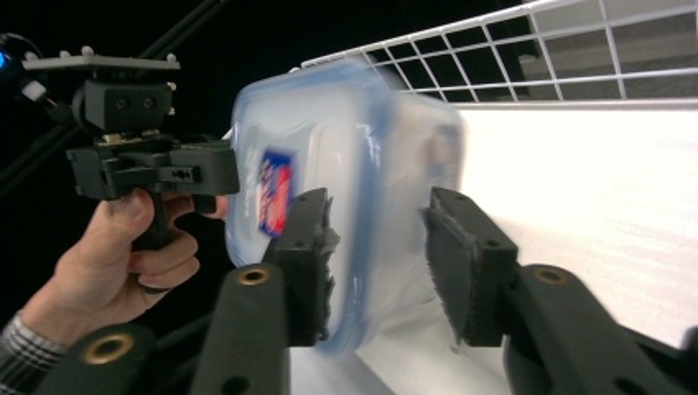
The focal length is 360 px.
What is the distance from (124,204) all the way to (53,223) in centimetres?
90.1

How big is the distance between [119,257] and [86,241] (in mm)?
21

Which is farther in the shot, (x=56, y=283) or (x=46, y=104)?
(x=46, y=104)

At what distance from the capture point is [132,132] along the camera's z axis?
243 mm

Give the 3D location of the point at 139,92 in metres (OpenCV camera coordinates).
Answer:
(-0.141, -0.070, 0.240)

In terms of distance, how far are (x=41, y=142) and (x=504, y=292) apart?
3.449 feet

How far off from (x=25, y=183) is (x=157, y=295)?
0.829 meters

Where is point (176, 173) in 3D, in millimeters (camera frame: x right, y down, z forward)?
(-91, -13, 190)

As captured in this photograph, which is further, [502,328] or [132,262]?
[132,262]

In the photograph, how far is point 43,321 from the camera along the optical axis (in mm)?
254

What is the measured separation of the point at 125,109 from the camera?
0.770ft

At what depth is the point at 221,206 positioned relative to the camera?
25.0cm

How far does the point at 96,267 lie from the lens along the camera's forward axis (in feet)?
0.746

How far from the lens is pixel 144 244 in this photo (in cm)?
24.3

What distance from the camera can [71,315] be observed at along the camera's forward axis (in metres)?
0.250

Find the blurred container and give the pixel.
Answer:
[354, 165]

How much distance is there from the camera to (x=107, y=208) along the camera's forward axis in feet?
0.696

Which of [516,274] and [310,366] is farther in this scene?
[310,366]
